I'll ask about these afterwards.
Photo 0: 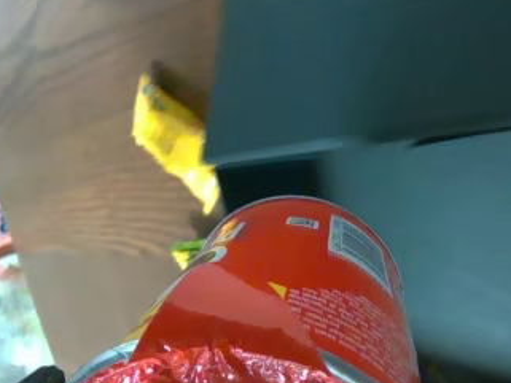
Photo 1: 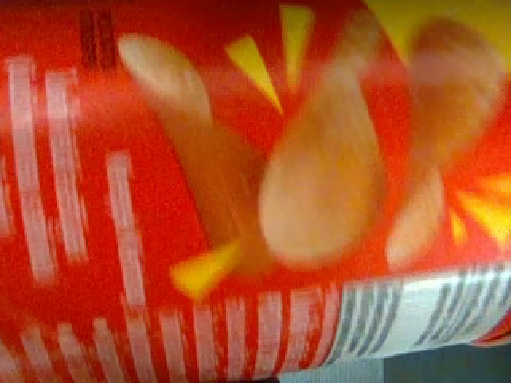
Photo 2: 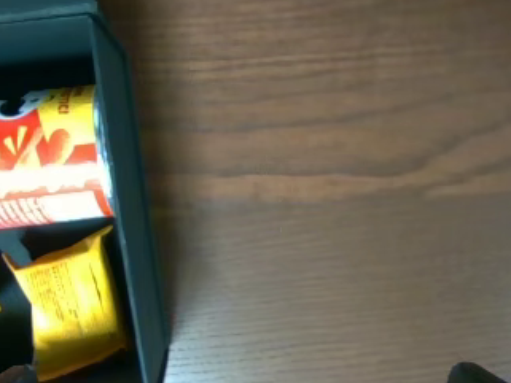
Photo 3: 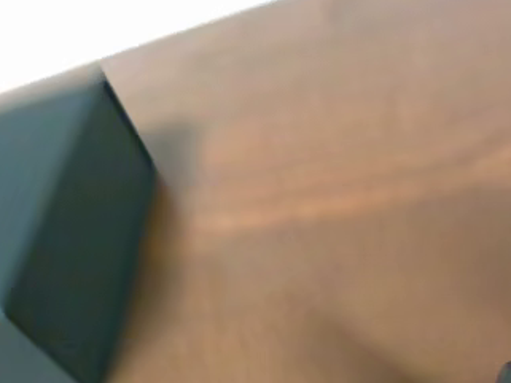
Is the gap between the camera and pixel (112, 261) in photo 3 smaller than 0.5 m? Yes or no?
Yes.
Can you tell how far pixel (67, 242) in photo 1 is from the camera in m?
About 0.058 m from the camera.
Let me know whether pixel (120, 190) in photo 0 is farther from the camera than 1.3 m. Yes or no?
No.
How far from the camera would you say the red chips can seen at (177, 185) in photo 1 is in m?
The camera is 0.059 m from the red chips can seen at (177, 185) in photo 1.
